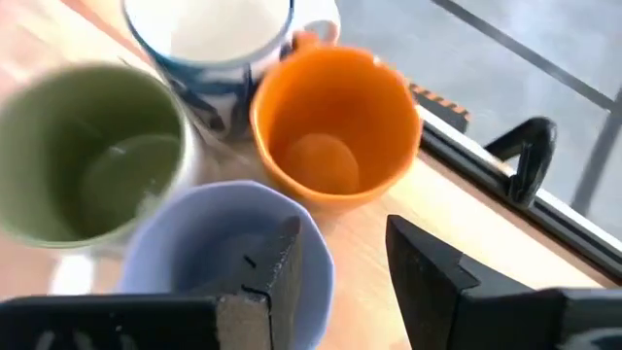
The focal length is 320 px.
- Is the pale blue-grey ceramic mug at 221,218 at a distance of less than 40mm from the tips of the gripper fingers? Return a boolean.
- false
- Tell me the sideways offset of the glossy blue-and-white patterned mug at 215,42 relative to the end effector. Roughly is fine. Tell me briefly.
- Should be 61mm to the left.
- sideways move needed to align with the white blue-rimmed mug at 215,84? Roughly is fine. Tell me briefly.
- I'd say 63mm to the left.
- Please find the distance between the orange mug at 335,122 and the gripper's fingertips. Roughly is fine. Tell me briefly.
- Close to 134mm.
